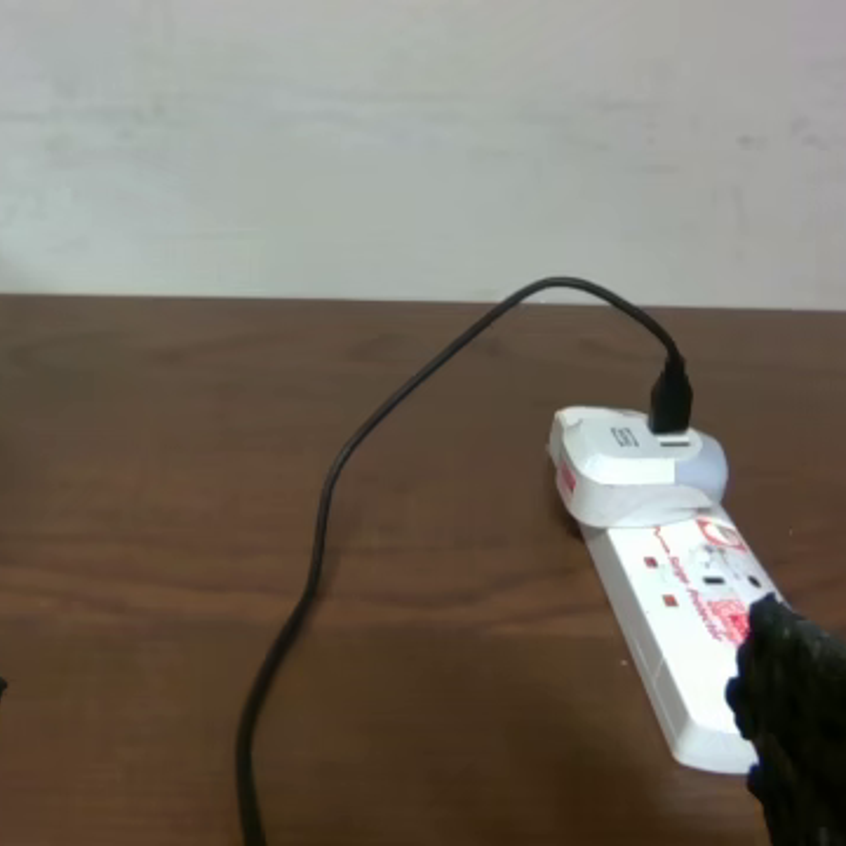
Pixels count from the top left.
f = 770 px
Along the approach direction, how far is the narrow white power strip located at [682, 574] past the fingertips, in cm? 18.7 cm
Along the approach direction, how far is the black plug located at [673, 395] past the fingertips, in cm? 23.6 cm
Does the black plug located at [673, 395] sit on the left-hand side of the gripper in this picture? Nope
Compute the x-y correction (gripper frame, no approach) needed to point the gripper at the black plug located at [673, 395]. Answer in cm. Right 14.6 cm, down 5.7 cm
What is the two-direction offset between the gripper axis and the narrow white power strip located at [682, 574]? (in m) Right 0.142 m, down 0.116 m
